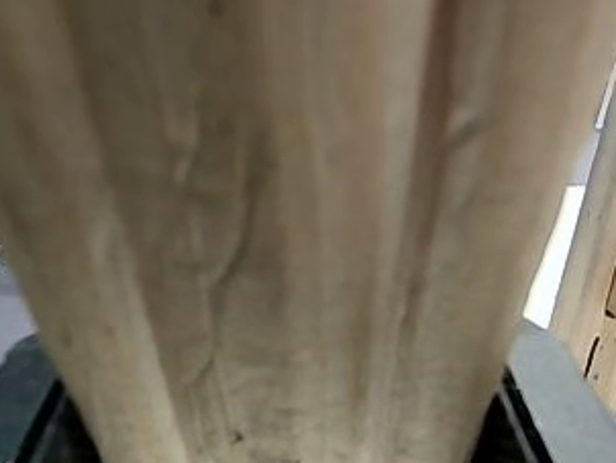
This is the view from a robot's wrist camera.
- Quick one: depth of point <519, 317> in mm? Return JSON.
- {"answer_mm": 59}
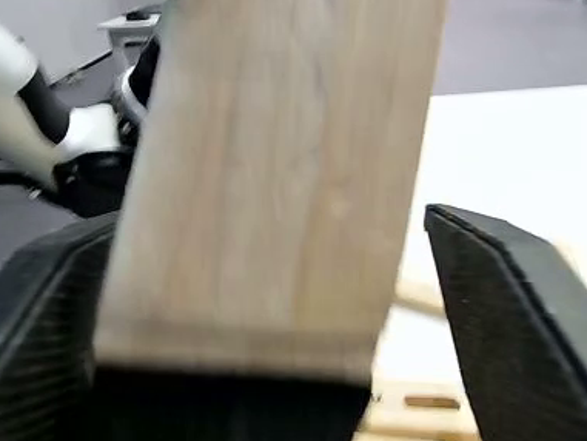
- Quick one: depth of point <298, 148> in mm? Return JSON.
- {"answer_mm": 71}
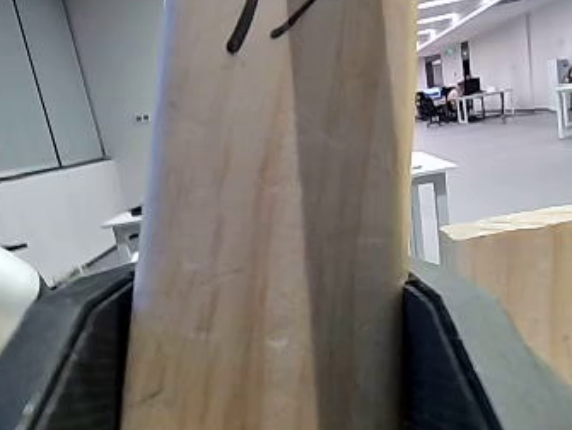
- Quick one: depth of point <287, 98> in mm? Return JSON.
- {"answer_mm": 84}
